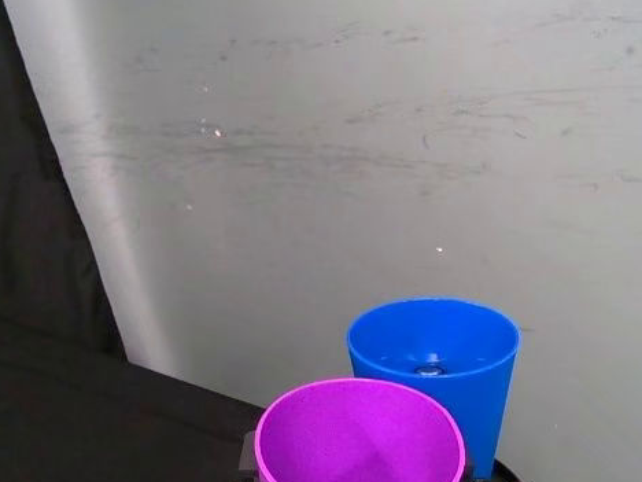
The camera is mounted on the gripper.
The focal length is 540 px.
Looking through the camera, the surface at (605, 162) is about 0.52 metres away.
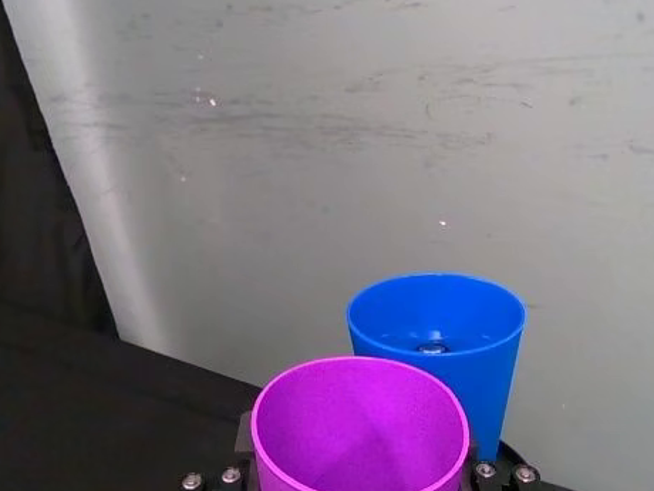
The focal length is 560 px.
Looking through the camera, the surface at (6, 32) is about 0.75 metres away.
